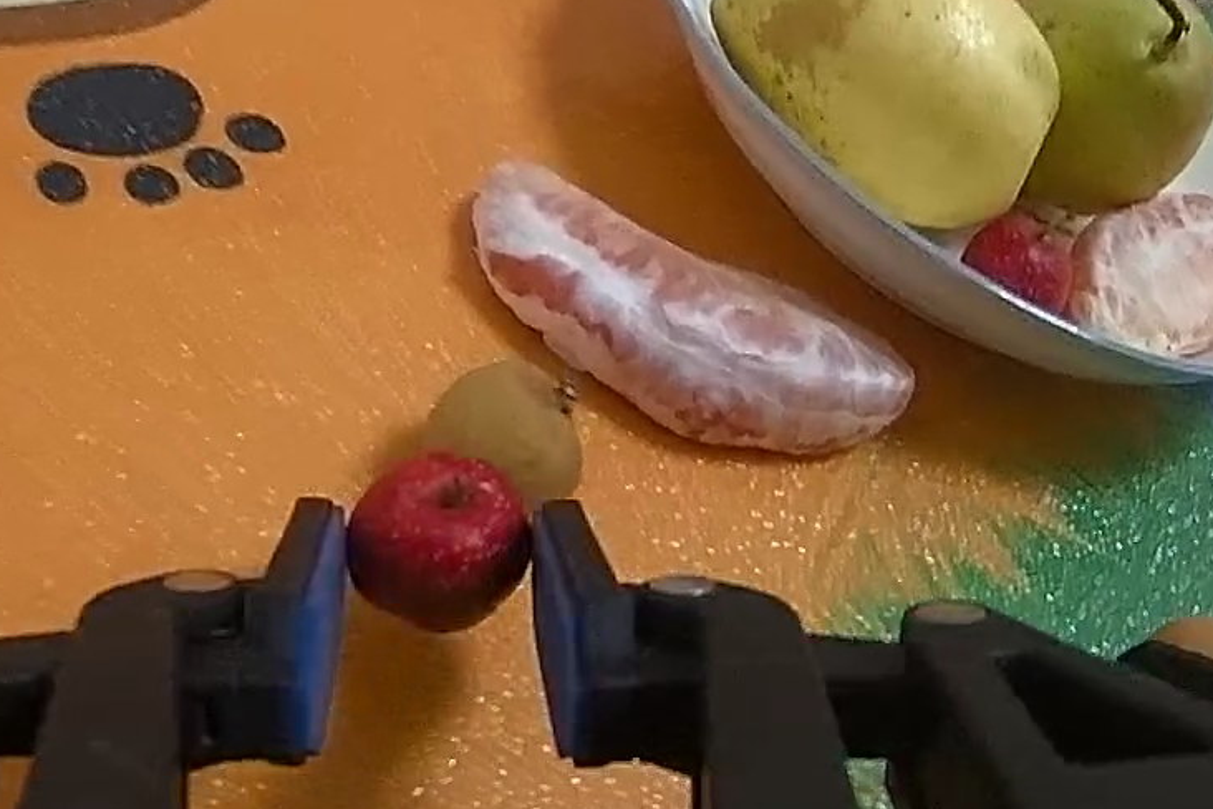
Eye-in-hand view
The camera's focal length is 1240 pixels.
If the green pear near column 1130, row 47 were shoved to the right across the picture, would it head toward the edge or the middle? the edge
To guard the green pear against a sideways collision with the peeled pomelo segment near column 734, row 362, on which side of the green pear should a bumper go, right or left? left
